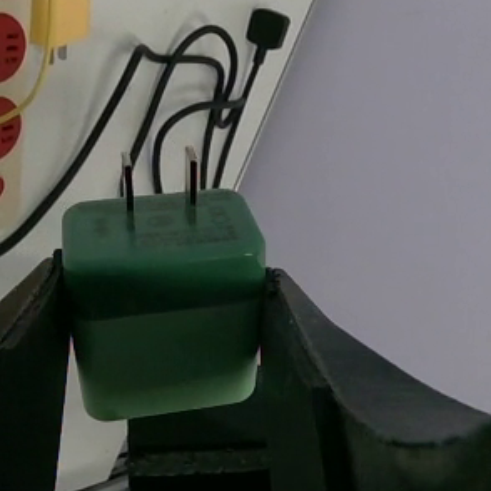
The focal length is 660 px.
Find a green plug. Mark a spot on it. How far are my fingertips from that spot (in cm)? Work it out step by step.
Where the fingertips would meet: pixel (172, 277), depth ~ 14.9 cm
Green plug: pixel (164, 271), depth ~ 12.9 cm
Ahead = object depth - fingertip depth = 12.9 - 14.9 = -2.0 cm
Right of the fingertips ~ -0.1 cm
Down from the fingertips ~ -0.4 cm
Total distance = sqrt(ahead**2 + right**2 + down**2) = sqrt((-2.0)**2 + (-0.1)**2 + (-0.4)**2) = 2.0 cm
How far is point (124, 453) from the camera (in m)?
0.75
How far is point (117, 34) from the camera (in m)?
0.47
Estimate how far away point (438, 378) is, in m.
0.70
